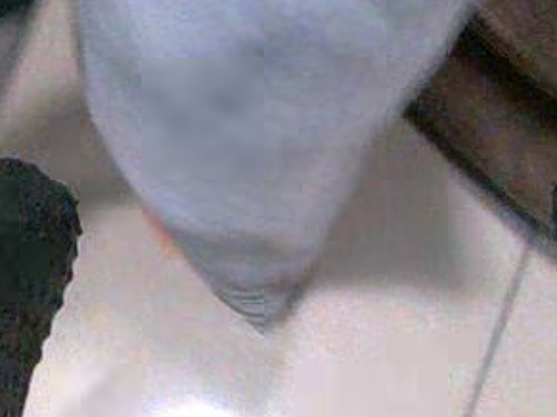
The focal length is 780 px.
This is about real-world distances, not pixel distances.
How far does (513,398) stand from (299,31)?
1.193 feet

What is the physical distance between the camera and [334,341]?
1.829ft

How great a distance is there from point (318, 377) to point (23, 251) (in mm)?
479

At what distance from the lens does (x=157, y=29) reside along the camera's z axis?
0.984 feet

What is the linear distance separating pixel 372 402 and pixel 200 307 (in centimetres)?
14.0

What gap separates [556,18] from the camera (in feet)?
0.985

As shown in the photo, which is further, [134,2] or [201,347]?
[201,347]

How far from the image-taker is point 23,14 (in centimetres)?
37.9

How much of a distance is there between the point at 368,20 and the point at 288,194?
144 millimetres

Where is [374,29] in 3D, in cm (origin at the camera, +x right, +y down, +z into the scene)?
(3.2, -6.0, 25.3)

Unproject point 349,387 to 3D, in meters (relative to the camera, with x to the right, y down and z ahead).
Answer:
(0.050, 0.123, 0.546)

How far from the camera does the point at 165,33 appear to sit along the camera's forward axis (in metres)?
0.298

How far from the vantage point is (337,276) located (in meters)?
0.571

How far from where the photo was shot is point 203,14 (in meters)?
0.277

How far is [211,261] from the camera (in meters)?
0.467

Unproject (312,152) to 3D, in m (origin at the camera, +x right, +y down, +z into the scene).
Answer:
(0.016, -0.025, 0.337)

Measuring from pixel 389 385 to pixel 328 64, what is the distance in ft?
1.071

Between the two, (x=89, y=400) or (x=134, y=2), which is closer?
(x=134, y=2)

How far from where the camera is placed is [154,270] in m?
0.583

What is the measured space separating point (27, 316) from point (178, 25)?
0.217 m
